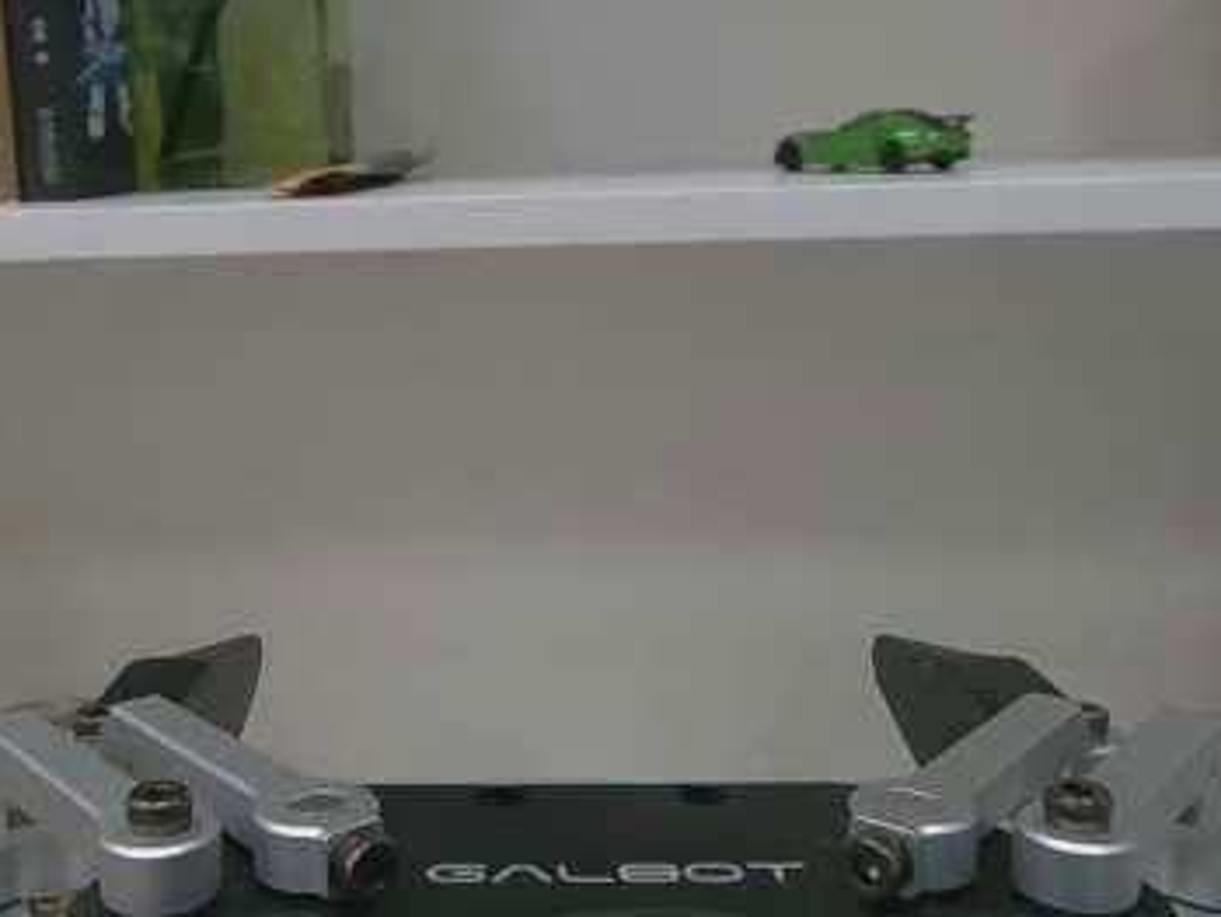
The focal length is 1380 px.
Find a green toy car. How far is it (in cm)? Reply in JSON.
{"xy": [887, 141], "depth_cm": 53.5}
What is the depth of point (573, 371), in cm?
73.6
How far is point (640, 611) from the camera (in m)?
0.755
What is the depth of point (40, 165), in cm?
55.1
